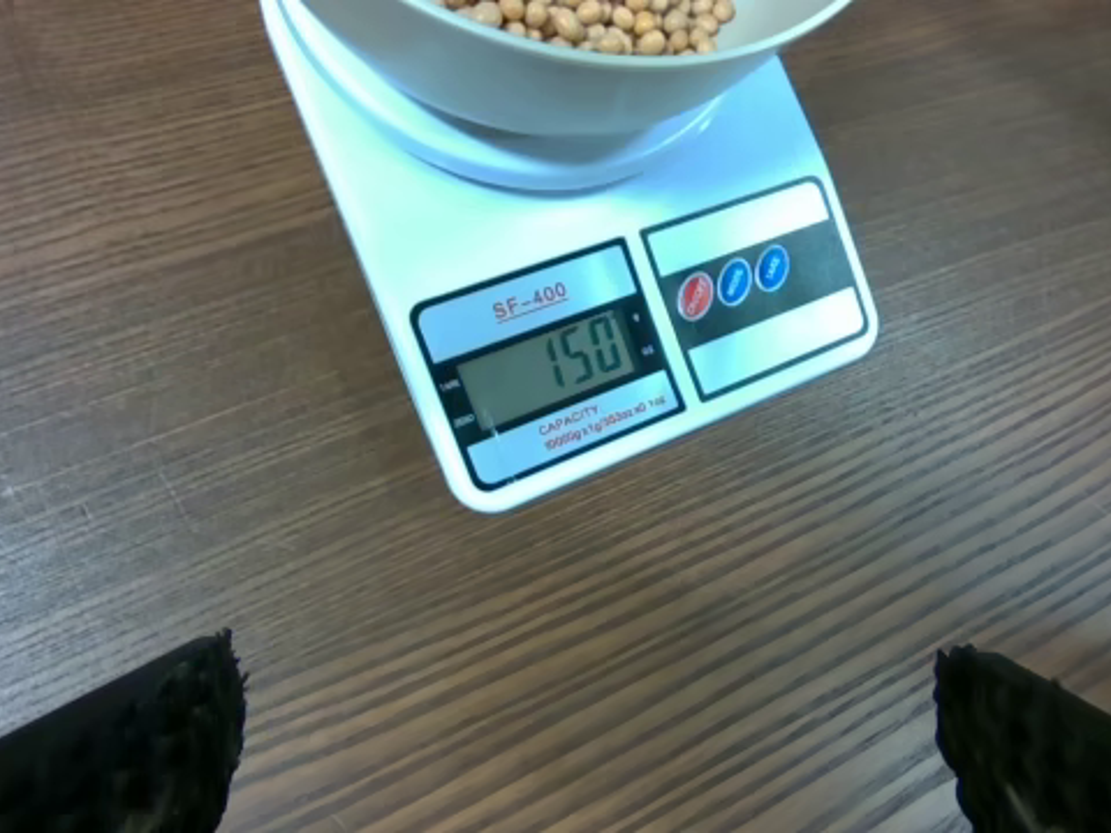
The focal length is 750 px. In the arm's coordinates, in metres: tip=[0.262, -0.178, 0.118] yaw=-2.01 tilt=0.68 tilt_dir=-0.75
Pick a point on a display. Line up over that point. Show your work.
Display: pixel (568, 359)
Where the gripper would land: (499, 611)
Offset right in the picture ~ 0.015 m
Offset up in the picture ~ 0.071 m
Picture right, in the arm's axes = (cos(yaw), sin(yaw)) = (cos(-2.01), sin(-2.01)) = (-0.425, -0.905)
Picture up, in the arm's axes = (-sin(yaw), cos(yaw)) = (0.905, -0.425)
Move = offset right * picture right + offset up * picture up = 0.015 * (-0.425, -0.905) + 0.071 * (0.905, -0.425) = (0.058, -0.044) m
Goal = tip + move = (0.262, -0.178) + (0.058, -0.044) = (0.320, -0.222) m
Length of the move = sqrt(0.058**2 + (-0.044)**2) = 0.073 m
Lined up to begin with (within 0.02 m)? 0.073 >= 0.02, so no
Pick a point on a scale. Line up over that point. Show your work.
Scale: pixel (619, 288)
Where the gripper would land: (499, 611)
Offset right in the picture ~ 0.030 m
Offset up in the picture ~ 0.095 m
Picture right, in the arm's axes = (cos(yaw), sin(yaw)) = (cos(-2.01), sin(-2.01)) = (-0.425, -0.905)
Picture up, in the arm's axes = (-sin(yaw), cos(yaw)) = (0.905, -0.425)
Move = offset right * picture right + offset up * picture up = 0.030 * (-0.425, -0.905) + 0.095 * (0.905, -0.425) = (0.073, -0.068) m
Goal = tip + move = (0.262, -0.178) + (0.073, -0.068) = (0.335, -0.246) m
Length of the move = sqrt(0.073**2 + (-0.068)**2) = 0.100 m
Lined up to begin with (within 0.02 m)? 0.100 >= 0.02, so no
